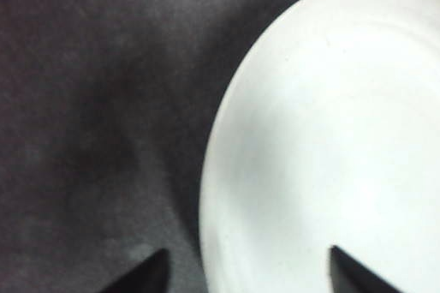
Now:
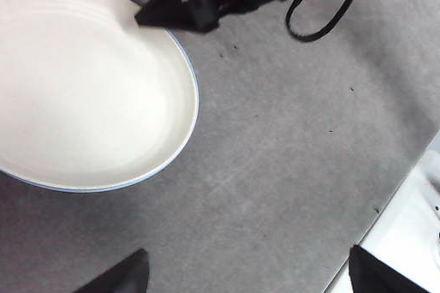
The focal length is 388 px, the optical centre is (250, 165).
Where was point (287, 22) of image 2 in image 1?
out of view
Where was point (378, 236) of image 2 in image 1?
out of view
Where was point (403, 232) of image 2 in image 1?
out of view
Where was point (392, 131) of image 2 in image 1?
out of view
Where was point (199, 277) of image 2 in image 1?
out of view
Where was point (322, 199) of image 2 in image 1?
out of view
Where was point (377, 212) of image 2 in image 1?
out of view
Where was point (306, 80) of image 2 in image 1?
out of view
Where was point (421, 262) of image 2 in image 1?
out of view
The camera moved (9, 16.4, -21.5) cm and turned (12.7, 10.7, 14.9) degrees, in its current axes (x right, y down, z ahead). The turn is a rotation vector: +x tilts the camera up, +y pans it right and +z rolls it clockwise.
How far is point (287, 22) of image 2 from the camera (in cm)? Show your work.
In image 1: out of view, so can't triangulate
Depth ≈ 50.1 cm
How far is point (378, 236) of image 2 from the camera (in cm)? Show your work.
In image 1: out of view, so can't triangulate
Depth ≈ 44.1 cm
